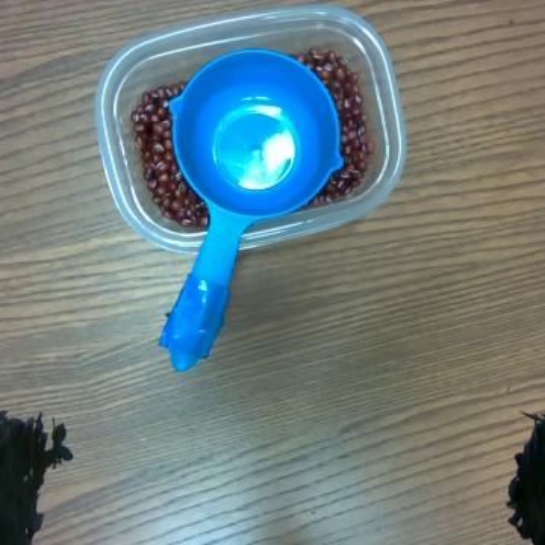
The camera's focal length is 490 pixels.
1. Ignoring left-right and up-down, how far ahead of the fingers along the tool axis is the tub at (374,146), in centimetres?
approx. 20.3 cm
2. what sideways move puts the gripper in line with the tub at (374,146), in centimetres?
right 4.6 cm
